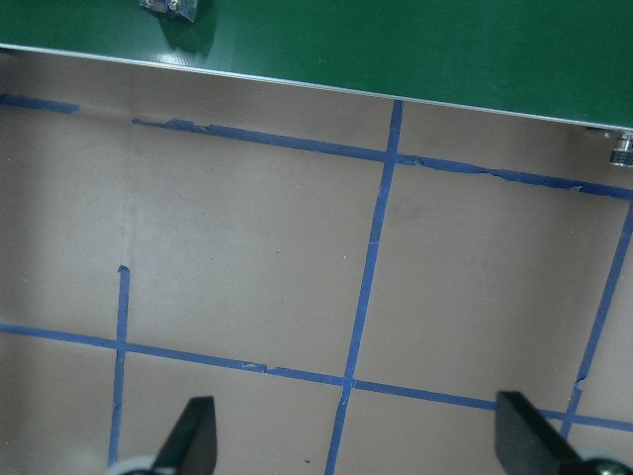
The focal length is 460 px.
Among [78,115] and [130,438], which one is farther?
[130,438]

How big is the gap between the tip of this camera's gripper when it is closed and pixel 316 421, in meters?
0.369

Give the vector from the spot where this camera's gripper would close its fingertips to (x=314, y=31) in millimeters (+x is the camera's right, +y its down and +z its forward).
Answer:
(-15, -214, 188)

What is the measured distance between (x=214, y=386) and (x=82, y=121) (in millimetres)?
301

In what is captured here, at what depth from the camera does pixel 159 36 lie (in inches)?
13.89

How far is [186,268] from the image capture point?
47.0 cm

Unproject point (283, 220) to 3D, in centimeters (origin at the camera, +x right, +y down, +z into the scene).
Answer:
(-3.5, -1.7, 45.4)

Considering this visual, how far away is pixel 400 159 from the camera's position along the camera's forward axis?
1.433 feet

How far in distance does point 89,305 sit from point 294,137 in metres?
0.278

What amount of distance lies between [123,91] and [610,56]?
1.359 ft

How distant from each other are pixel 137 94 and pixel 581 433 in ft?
1.875

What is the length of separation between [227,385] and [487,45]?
1.335 ft

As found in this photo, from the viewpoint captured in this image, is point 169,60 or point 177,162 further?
point 177,162

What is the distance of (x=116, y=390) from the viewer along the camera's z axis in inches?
19.84

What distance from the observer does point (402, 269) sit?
460 millimetres

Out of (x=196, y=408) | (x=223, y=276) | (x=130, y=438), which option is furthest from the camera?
(x=130, y=438)

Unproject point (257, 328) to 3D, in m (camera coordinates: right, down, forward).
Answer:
(-0.064, 0.094, 0.480)

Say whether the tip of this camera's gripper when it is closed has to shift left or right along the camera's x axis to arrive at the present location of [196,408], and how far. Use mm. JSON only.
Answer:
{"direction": "left", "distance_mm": 48}

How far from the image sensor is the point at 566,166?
431mm

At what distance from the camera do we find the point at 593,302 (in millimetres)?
458

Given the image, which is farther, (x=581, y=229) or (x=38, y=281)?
(x=38, y=281)

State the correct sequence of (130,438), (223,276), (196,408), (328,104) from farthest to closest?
1. (130,438)
2. (223,276)
3. (328,104)
4. (196,408)

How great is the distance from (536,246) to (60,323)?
19.52 inches

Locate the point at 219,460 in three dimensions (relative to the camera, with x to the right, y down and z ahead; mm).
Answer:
(-112, 251, 517)

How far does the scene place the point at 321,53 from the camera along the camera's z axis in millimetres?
351

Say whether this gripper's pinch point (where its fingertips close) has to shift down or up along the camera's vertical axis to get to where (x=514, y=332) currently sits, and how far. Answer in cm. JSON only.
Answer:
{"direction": "down", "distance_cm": 3.9}

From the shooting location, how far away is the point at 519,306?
0.463 meters
